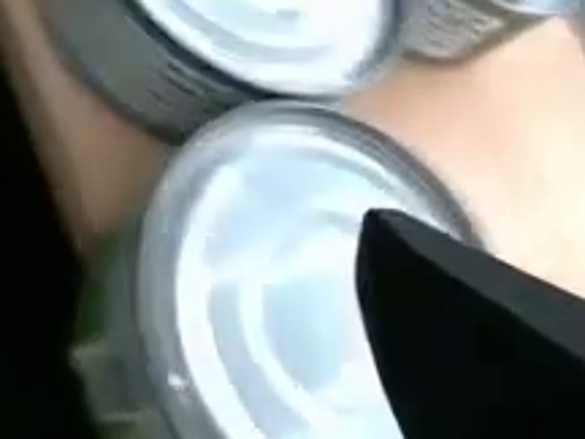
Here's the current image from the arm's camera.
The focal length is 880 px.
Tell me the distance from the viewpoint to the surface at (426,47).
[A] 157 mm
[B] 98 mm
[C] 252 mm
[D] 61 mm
C
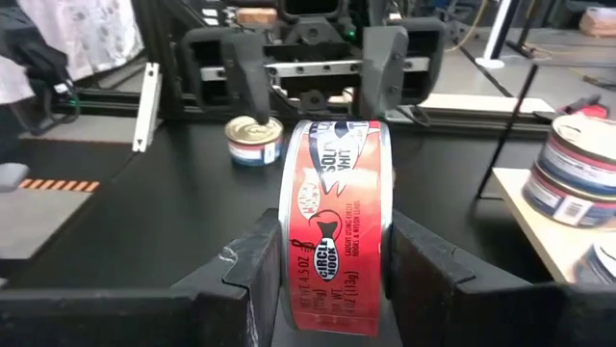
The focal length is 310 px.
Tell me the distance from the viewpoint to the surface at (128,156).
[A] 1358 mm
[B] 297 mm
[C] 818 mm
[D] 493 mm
D
